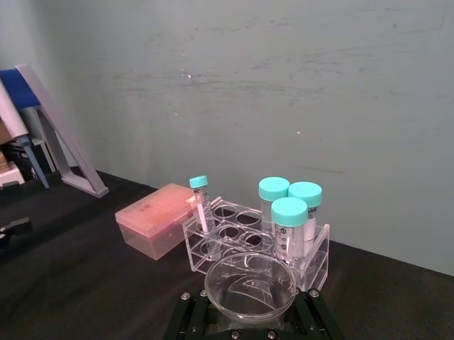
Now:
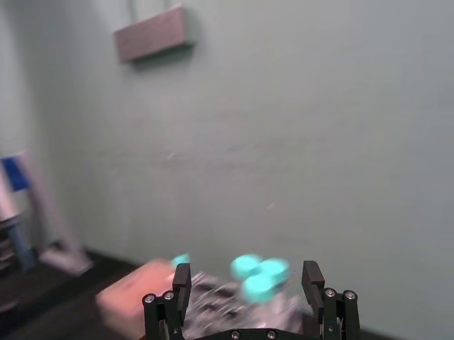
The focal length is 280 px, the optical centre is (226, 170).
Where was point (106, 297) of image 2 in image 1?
[124, 218]
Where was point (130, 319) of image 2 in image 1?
[149, 239]
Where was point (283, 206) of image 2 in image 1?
[311, 131]
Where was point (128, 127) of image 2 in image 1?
[139, 42]
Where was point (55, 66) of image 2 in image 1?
out of view
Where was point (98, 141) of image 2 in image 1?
[109, 61]
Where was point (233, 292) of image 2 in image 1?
[255, 218]
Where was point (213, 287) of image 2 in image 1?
[233, 212]
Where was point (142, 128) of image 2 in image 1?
[155, 43]
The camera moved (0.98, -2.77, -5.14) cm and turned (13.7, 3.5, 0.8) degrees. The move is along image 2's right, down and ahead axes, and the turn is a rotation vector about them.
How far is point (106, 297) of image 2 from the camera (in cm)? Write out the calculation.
In image 1: (124, 218)
Lens distortion: small
Without the rotation = (124, 218) rotated by (-13.7, -3.5, -0.8) degrees = (97, 295)
Parallax in x = 97 - 106 = -9 px, too small to triangulate
Depth by eye ≈ 42.2 cm
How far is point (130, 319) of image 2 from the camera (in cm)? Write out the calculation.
In image 1: (149, 239)
Lens distortion: small
Without the rotation = (149, 239) rotated by (-13.7, -3.5, -0.8) degrees = (123, 320)
Parallax in x = 123 - 130 = -7 px, too small to triangulate
Depth by eye ≈ 39.0 cm
